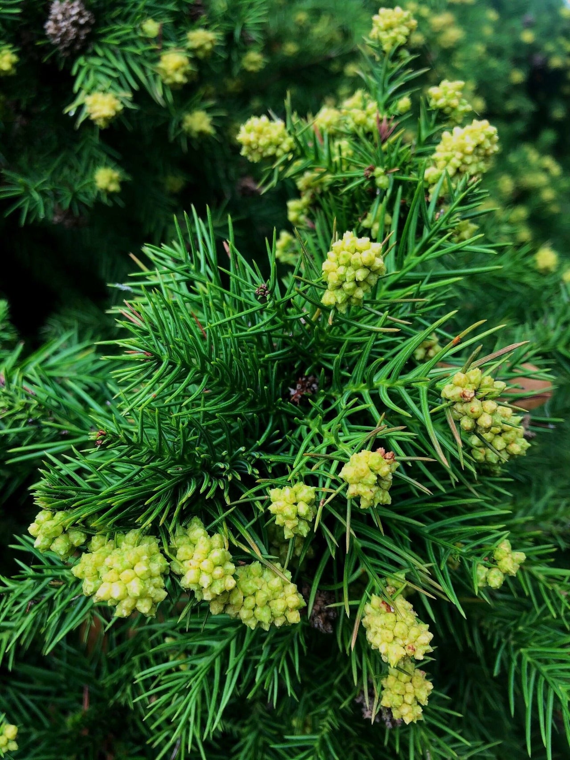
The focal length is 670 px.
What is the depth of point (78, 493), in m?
0.212
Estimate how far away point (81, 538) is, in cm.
20.6
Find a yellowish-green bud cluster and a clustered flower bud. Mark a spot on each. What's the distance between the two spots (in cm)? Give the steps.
Yellowish-green bud cluster: pixel (124, 573), depth ≈ 18.5 cm
Clustered flower bud: pixel (485, 417), depth ≈ 17.9 cm
Offset across the image ≈ 10.7 cm
Depth offset = 18.5 − 17.9 = 0.6 cm
Straight-line distance = √(offset across the image² + depth offset²) = √(10.7² + 0.6²) = 10.7 cm
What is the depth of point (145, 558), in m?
0.190
